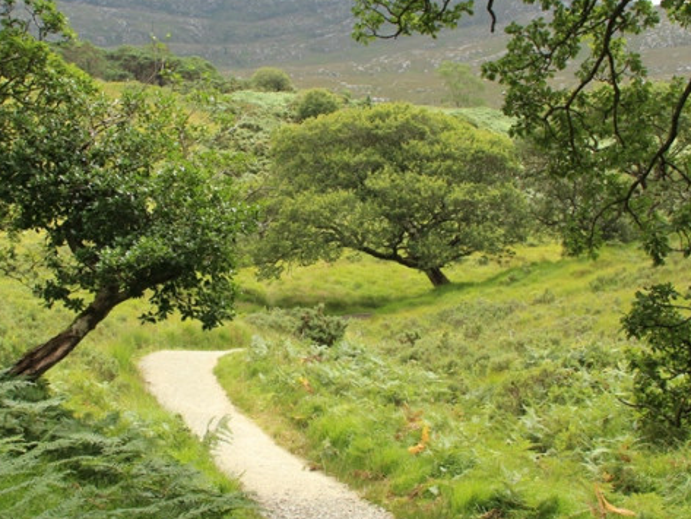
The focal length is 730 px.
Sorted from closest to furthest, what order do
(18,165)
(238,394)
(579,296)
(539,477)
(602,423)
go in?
(18,165)
(539,477)
(602,423)
(238,394)
(579,296)

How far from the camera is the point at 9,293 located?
28.0m

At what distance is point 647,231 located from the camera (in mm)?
6918

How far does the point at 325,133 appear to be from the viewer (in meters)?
45.0

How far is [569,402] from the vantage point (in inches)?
630

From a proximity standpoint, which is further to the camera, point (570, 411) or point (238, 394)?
point (238, 394)

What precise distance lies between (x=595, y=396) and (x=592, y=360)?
11.9ft

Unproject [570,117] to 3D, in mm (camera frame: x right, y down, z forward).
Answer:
(2293, -1476, 8126)

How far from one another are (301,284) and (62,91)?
3487 cm

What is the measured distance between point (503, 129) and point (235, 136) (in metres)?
28.5

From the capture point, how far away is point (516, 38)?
315 inches

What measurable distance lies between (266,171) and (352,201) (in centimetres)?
1266

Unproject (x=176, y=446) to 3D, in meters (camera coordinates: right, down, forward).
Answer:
(-2.75, 3.04, 11.42)

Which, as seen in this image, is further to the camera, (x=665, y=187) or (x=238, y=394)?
(x=238, y=394)

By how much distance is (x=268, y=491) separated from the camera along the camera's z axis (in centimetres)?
1140

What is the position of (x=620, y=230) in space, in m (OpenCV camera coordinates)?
(14.39, -1.52, 41.97)

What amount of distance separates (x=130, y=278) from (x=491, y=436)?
8.07 m

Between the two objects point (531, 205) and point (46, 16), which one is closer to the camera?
point (46, 16)

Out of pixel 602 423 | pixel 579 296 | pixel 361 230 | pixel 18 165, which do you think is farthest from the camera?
pixel 361 230

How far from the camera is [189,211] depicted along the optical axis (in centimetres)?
913

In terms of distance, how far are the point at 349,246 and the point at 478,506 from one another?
31.8 metres

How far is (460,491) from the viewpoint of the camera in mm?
10113

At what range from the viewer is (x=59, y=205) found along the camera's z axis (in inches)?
365
